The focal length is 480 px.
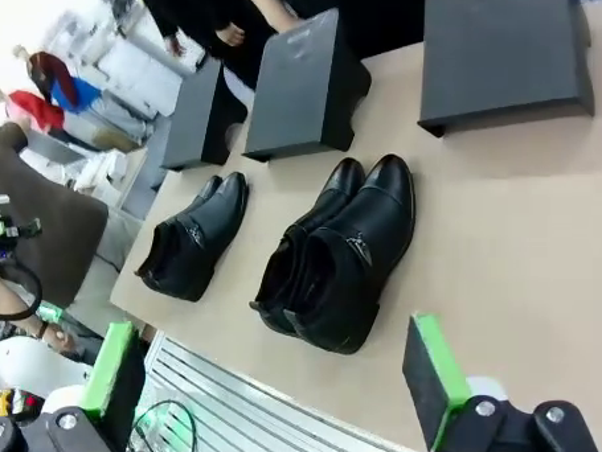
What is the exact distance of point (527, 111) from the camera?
517mm

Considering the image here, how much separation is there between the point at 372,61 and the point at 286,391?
58.6 cm

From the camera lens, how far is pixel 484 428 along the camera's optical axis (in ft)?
0.362

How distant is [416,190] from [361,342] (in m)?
0.212

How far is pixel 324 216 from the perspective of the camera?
25.20 inches

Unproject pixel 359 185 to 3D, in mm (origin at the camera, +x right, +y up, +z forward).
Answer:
(83, 57, 675)

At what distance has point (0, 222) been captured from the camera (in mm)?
1011

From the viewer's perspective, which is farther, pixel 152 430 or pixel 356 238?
pixel 152 430

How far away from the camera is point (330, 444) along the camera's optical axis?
69.1cm

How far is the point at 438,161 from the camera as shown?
0.620 m

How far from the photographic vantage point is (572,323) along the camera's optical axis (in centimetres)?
40.3

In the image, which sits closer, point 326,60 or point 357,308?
point 357,308

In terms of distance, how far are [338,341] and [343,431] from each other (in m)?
0.229

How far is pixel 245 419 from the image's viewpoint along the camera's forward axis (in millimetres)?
847

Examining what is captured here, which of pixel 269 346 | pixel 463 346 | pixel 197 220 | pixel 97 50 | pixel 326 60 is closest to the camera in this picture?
pixel 463 346

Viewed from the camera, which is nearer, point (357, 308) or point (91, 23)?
point (357, 308)

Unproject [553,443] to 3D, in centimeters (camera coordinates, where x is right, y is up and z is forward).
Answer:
(6.3, -5.4, 9.9)

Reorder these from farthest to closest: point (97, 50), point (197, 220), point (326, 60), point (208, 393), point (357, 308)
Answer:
point (97, 50) → point (208, 393) → point (197, 220) → point (326, 60) → point (357, 308)

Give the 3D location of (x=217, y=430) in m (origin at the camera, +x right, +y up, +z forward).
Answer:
(-0.157, -0.405, 0.880)

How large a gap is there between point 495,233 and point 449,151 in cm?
15.1

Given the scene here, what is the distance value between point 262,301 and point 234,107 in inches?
25.46

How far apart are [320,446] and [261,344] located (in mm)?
193

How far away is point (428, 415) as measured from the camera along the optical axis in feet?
0.444
